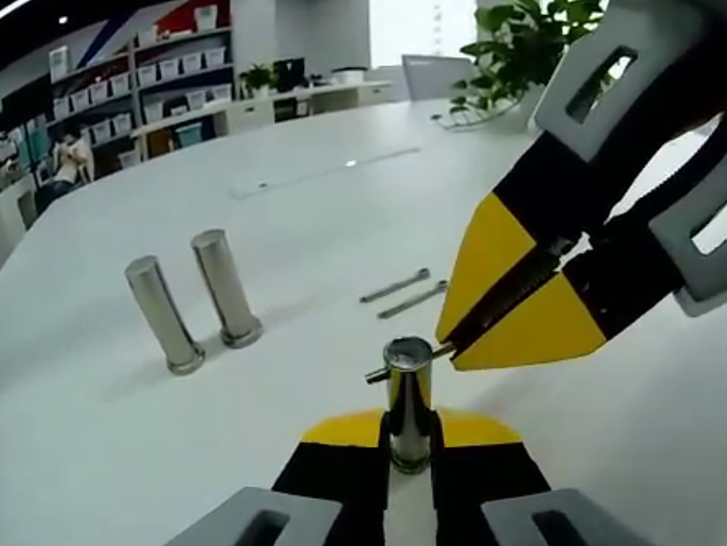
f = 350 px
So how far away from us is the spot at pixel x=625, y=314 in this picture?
2.4 inches
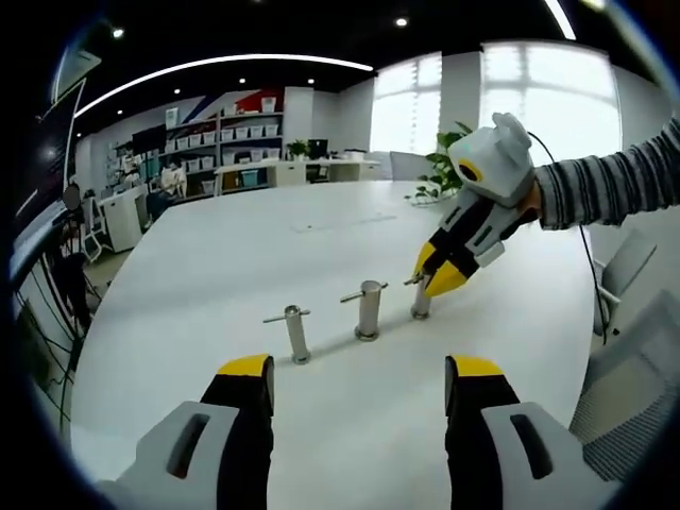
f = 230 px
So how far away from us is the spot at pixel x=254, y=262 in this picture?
14.4 inches
